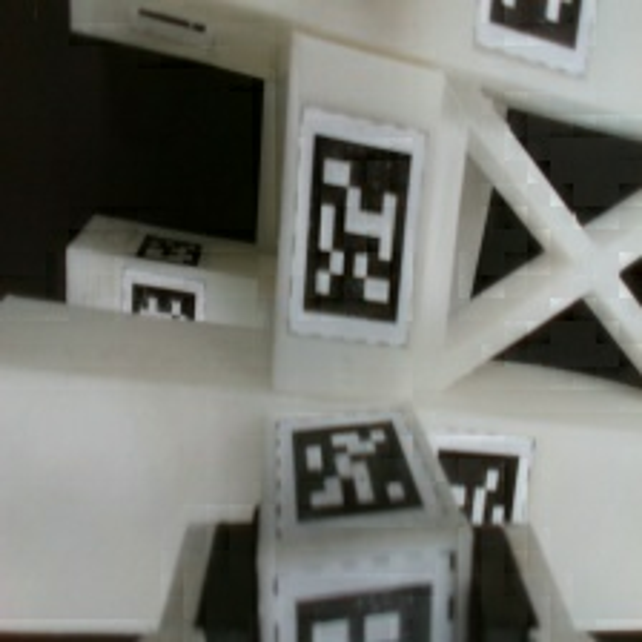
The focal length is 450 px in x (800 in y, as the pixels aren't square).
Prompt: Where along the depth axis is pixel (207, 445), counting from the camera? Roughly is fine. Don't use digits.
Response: nine centimetres

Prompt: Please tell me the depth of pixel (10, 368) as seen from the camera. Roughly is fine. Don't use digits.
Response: eight centimetres

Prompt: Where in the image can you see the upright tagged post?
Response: (359, 230)

